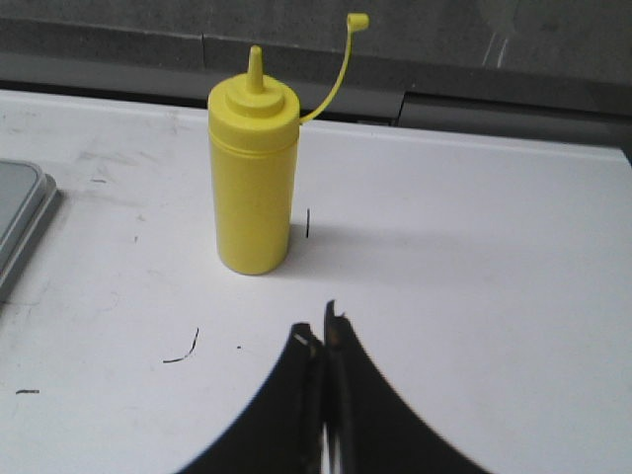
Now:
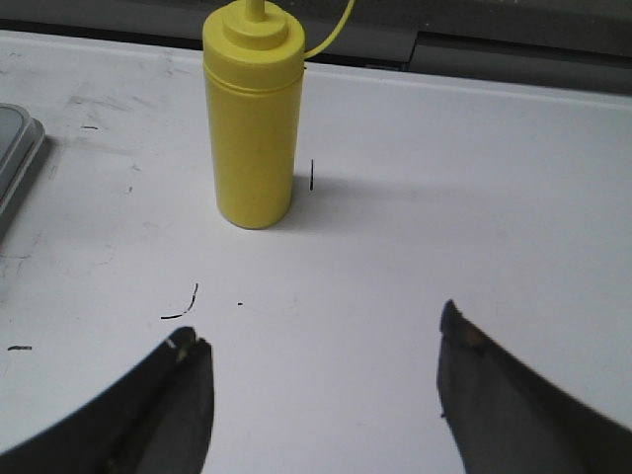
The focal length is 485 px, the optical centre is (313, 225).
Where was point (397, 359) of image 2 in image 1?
hidden
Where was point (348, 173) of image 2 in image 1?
[341, 222]
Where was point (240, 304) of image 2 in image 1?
[239, 348]
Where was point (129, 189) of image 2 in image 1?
[135, 238]
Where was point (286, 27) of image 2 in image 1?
[283, 98]
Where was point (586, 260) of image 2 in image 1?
[567, 304]
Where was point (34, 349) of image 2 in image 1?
[41, 392]
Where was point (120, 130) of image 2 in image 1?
[128, 183]
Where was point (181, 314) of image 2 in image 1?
[182, 358]
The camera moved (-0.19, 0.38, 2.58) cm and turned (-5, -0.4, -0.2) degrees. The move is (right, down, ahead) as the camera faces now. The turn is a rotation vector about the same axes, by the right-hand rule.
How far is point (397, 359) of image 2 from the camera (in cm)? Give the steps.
In image 1: hidden, so can't triangulate
Depth by eye ≈ 35.1 cm
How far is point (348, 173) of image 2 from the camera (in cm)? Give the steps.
In image 1: (341, 222)
Lens distortion: small
Without the rotation = (341, 222) rotated by (5, 0.4, 0.2) degrees = (345, 180)
Shift in y = 180 - 173 = 7 px, too small to triangulate
Depth by eye ≈ 45.4 cm
